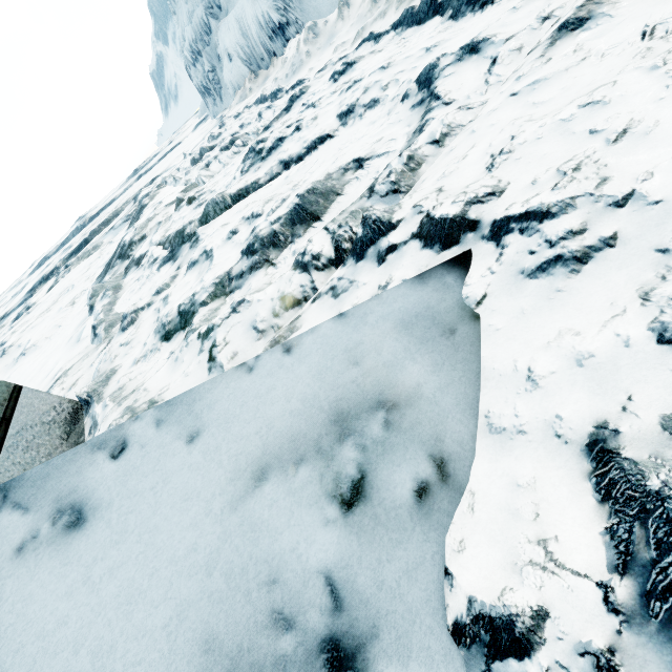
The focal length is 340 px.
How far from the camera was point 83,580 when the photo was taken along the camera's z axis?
1.21m

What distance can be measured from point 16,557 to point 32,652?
0.36 meters

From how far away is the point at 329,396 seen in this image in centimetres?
148

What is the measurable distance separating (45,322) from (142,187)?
34.6ft

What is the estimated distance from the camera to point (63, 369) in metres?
4.98

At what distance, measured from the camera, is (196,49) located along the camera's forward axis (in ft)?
53.7

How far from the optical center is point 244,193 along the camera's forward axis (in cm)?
525

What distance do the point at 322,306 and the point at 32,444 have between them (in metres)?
2.89

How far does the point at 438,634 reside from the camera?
1.00m

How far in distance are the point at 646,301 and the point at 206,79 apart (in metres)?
21.5

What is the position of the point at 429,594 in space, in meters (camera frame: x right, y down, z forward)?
(0.29, 0.81, 1.05)

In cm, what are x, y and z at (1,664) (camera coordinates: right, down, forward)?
(-110, 108, 110)

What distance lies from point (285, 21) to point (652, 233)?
633 inches

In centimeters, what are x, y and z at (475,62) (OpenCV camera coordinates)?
(139, -272, 335)

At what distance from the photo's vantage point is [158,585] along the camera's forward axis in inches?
45.6

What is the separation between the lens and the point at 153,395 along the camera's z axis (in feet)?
9.22

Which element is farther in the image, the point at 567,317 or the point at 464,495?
the point at 567,317

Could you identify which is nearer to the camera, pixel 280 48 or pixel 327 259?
pixel 327 259

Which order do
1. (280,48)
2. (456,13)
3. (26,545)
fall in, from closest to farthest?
(26,545)
(456,13)
(280,48)

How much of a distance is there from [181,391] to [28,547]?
1.45 metres

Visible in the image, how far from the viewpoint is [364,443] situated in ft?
4.16

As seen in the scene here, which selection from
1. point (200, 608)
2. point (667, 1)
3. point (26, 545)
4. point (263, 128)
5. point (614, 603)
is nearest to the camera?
point (614, 603)

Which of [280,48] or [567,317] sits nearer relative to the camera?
[567,317]
